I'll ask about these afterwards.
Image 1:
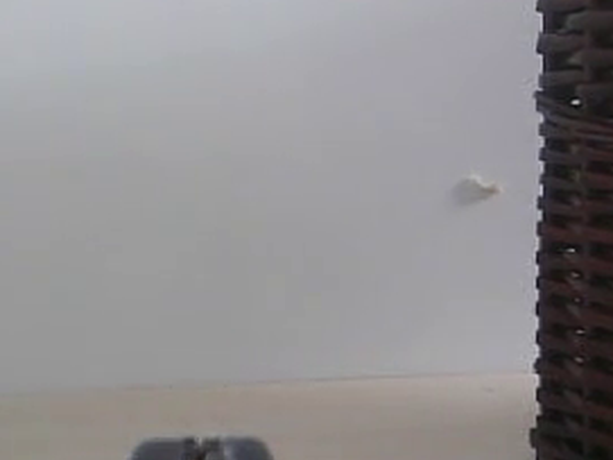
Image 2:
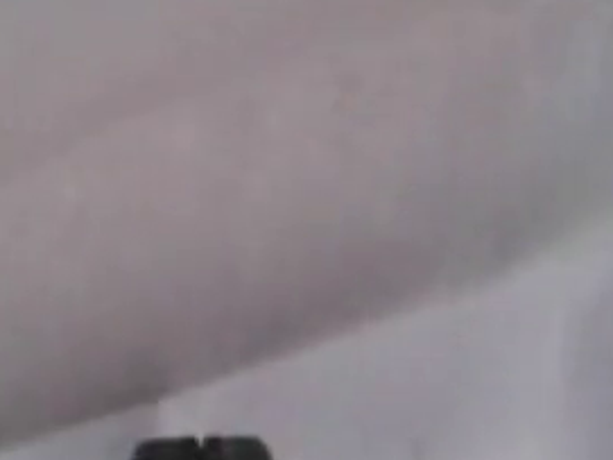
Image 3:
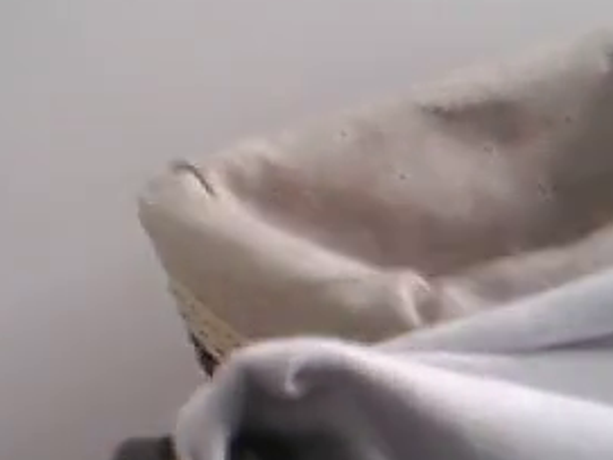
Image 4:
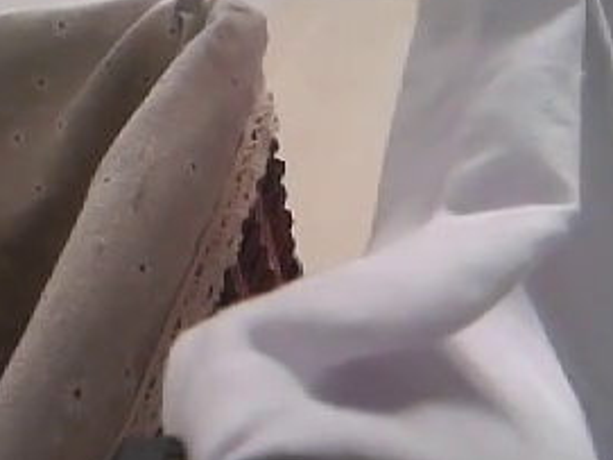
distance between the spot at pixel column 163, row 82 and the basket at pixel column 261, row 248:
4 inches
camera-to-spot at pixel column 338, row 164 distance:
37 inches
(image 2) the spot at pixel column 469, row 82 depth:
7 inches
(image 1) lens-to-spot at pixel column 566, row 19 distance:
19 inches
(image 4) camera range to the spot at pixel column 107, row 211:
14 inches
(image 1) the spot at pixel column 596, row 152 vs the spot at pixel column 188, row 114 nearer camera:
the spot at pixel column 596, row 152
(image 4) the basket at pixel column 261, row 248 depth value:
18 inches
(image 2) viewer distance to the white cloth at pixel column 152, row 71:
6 inches
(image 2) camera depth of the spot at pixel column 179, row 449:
4 inches
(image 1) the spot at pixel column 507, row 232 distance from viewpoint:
27 inches
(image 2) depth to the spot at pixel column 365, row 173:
6 inches
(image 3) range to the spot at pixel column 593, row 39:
22 inches
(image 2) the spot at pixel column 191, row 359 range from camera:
6 inches
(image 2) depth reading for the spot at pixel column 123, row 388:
6 inches
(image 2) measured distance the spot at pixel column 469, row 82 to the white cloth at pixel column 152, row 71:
2 inches
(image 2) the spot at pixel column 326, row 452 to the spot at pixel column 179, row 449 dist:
2 inches
